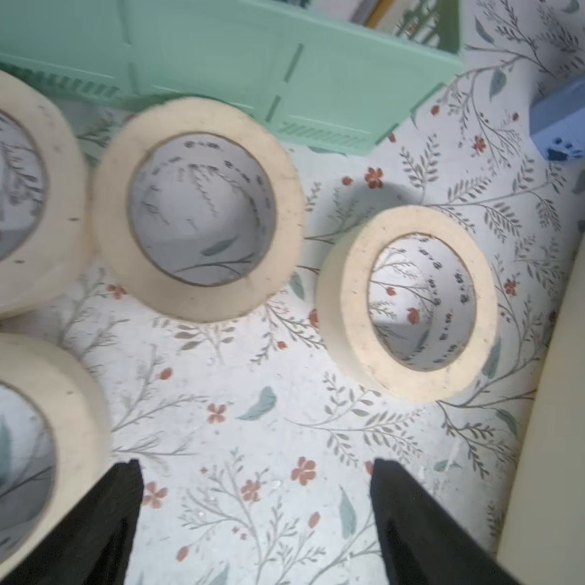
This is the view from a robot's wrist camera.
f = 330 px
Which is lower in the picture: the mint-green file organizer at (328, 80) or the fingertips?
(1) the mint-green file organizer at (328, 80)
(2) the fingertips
(2)
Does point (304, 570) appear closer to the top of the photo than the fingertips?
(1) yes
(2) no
(2)
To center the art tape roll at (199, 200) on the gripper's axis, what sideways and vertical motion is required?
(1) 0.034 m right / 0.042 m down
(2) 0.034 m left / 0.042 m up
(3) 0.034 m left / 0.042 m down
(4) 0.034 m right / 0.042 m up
(2)
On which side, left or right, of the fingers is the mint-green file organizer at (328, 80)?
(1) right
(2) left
(1)
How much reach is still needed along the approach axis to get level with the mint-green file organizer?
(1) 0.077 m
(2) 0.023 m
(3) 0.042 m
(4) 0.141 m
(4)
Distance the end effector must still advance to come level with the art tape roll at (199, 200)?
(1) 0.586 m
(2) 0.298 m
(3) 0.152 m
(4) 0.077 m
(3)
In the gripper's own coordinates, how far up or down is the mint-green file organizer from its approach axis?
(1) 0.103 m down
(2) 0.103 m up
(2)
